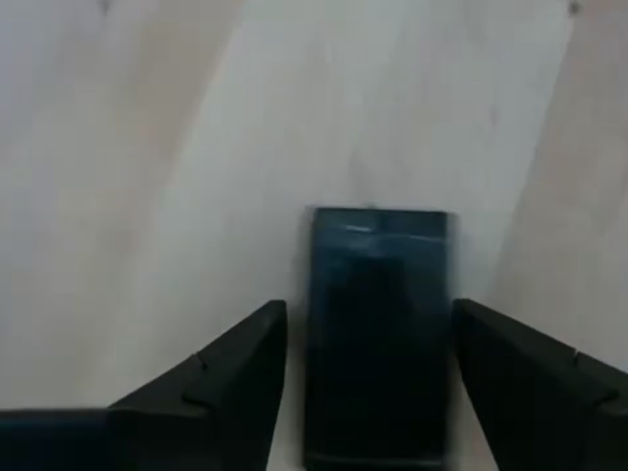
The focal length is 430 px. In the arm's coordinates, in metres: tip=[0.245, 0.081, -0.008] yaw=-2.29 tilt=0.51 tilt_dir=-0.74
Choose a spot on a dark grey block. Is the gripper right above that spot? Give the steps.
Dark grey block: at (378, 332)
Where the gripper would land: (368, 313)
Error right in the picture ≈ 0.001 m
Error up in the picture ≈ -0.004 m
Picture right, in the arm's axes = (cos(yaw), sin(yaw)) = (cos(-2.29), sin(-2.29)) = (-0.659, -0.752)
Picture up, in the arm's axes = (-sin(yaw), cos(yaw)) = (0.752, -0.659)
Move = error right * picture right + error up * picture up = 0.001 * (-0.659, -0.752) + (-0.004) * (0.752, -0.659) = (-0.004, 0.002) m
Target = tip + move = (0.245, 0.081) + (-0.004, 0.002) = (0.241, 0.083) m
Length of the move = sqrt((-0.004)^2 + 0.002^2) = 0.004 m
Lined up (within 0.02 m)? 0.004 < 0.02, so yes
